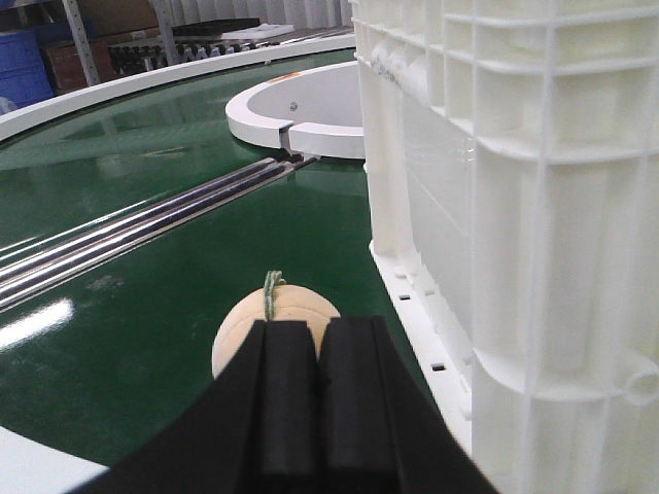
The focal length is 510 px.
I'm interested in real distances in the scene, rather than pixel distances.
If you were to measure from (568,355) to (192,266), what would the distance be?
1.227 feet

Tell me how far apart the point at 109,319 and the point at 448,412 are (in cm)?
28.2

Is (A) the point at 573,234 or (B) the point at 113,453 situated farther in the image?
(B) the point at 113,453

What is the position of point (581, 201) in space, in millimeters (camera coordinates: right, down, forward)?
(82, -8, 160)

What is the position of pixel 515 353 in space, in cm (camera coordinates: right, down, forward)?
(7.6, 4.9, 19.6)

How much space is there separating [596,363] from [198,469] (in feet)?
0.536

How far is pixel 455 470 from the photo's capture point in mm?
68

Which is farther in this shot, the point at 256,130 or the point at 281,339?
the point at 256,130

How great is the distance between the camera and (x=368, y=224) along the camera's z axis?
517 mm

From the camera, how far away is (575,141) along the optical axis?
15.5cm

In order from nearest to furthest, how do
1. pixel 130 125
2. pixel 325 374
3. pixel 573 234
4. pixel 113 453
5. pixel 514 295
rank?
pixel 325 374, pixel 573 234, pixel 514 295, pixel 113 453, pixel 130 125

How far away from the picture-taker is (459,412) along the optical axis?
292mm

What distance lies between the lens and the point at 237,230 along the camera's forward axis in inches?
21.71

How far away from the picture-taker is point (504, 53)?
0.156 meters

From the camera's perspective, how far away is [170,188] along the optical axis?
2.285ft

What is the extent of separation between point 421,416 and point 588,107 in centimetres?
11.5

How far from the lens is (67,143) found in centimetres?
100.9
